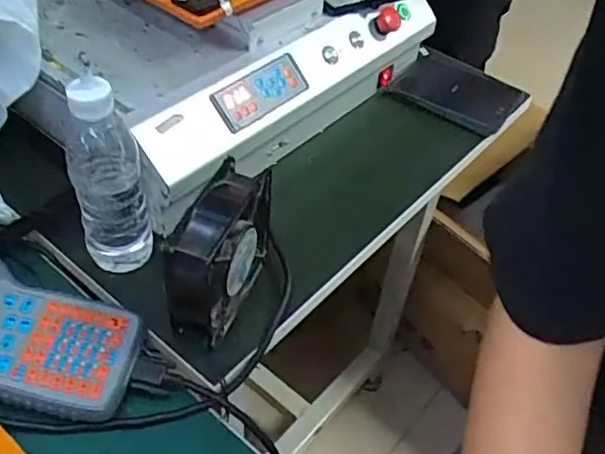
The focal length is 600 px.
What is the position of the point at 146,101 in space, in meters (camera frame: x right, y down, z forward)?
(-0.143, -0.115, 0.553)

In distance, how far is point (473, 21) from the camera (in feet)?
3.404

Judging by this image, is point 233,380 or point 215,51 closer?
point 233,380

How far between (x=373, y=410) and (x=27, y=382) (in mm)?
958

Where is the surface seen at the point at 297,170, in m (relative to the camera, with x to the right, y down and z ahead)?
(-0.006, -0.065, 0.695)

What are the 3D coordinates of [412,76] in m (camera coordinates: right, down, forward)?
(0.155, -0.212, 0.846)

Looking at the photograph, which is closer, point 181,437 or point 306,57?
point 181,437

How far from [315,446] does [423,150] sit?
0.739 m

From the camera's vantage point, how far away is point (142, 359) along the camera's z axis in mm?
492

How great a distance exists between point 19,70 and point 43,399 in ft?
1.110

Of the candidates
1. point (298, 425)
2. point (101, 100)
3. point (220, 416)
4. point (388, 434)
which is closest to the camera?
point (101, 100)

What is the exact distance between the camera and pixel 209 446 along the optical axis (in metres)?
0.473

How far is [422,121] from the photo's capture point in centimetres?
78.4

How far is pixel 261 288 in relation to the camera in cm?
57.7

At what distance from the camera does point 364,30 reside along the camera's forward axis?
70.0 cm

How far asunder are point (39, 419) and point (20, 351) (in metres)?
0.055

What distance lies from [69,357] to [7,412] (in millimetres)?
59

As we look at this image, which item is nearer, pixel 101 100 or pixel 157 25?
pixel 101 100

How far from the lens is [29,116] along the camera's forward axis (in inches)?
25.73

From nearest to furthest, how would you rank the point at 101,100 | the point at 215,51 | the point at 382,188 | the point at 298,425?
the point at 101,100 < the point at 215,51 < the point at 382,188 < the point at 298,425

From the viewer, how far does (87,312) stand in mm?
498

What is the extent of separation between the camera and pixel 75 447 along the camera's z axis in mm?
462

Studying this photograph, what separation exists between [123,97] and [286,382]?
718 millimetres
